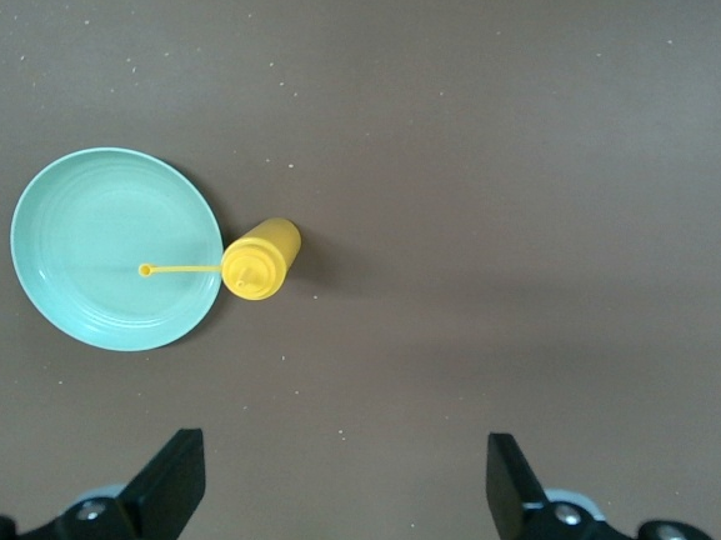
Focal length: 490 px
**How far must you still advance to be level with the yellow squeeze bottle? Use millimeters. Answer in JSON.**
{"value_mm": 185}

**In the gripper's own frame, what's the up/down move from the current aim to the yellow squeeze bottle? Use millimeters. Answer in JSON. Count down as positive.**
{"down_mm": -44}

**what sideways move puts the gripper in line with the yellow squeeze bottle? Use millimeters. Answer in JSON. Count right as positive.**
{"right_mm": -75}

